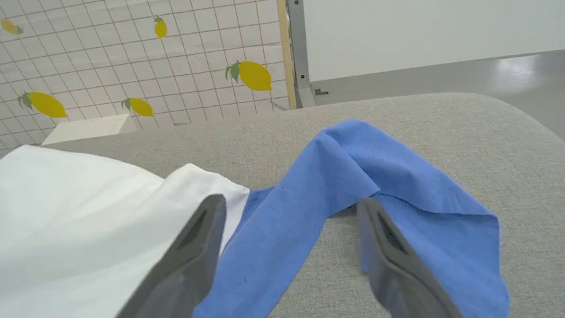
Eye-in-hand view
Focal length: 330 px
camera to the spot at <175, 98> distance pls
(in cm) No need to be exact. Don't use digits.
ninety-three centimetres
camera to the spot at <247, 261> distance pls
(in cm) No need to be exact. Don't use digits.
twenty-two centimetres
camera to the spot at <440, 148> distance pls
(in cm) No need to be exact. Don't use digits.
thirty-four centimetres
